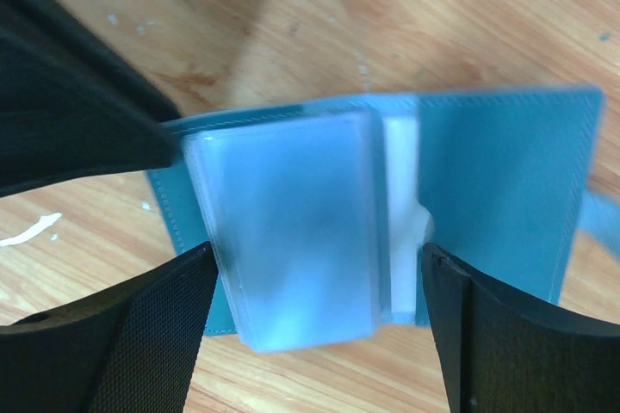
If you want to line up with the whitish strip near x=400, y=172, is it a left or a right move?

From what I can see, right.

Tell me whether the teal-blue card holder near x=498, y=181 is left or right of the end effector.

Right, as far as I can tell.

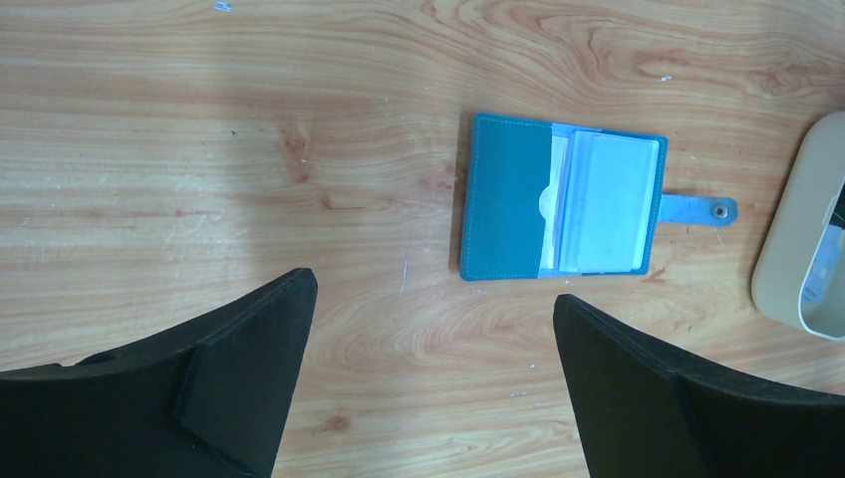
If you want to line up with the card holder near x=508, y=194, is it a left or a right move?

From what I can see, right.

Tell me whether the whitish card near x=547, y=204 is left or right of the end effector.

Right, as far as I can tell.

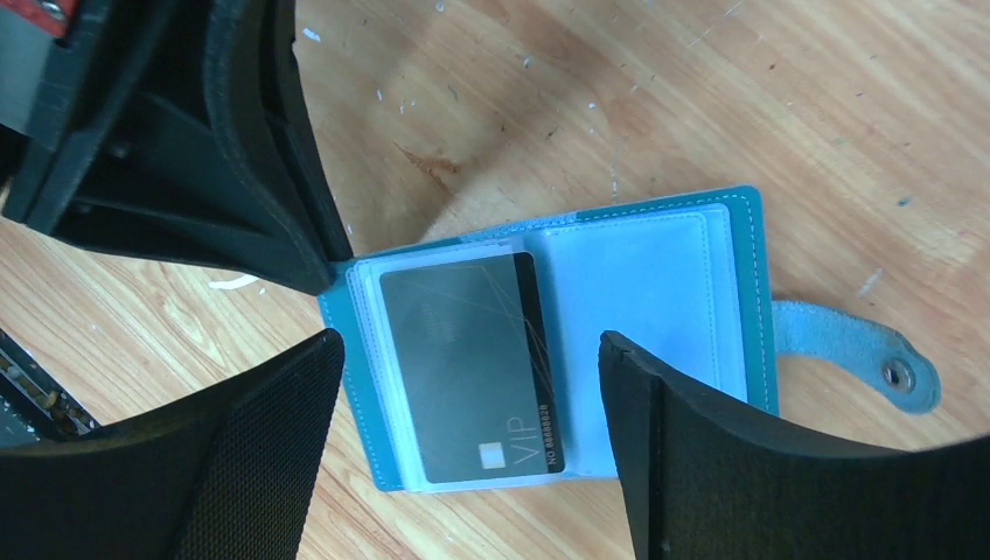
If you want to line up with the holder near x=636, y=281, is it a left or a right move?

From what I can see, right.

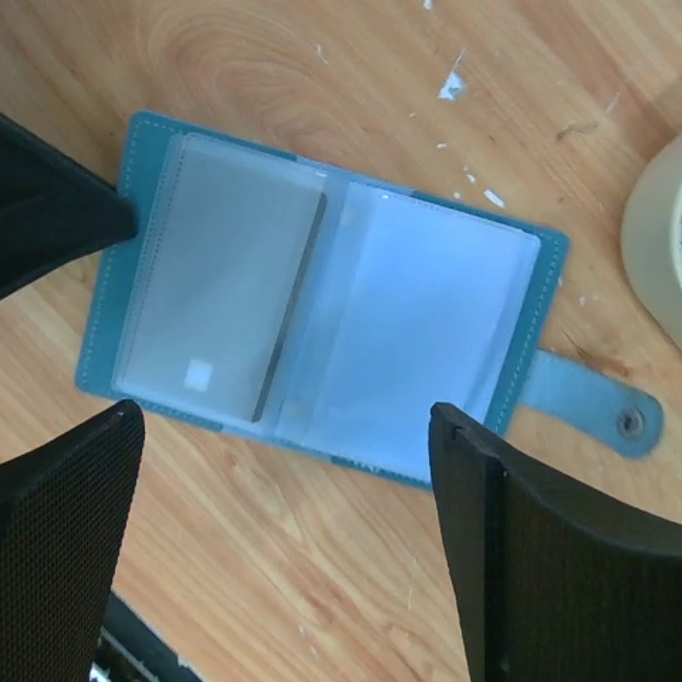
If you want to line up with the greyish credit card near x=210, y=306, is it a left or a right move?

From what I can see, left.

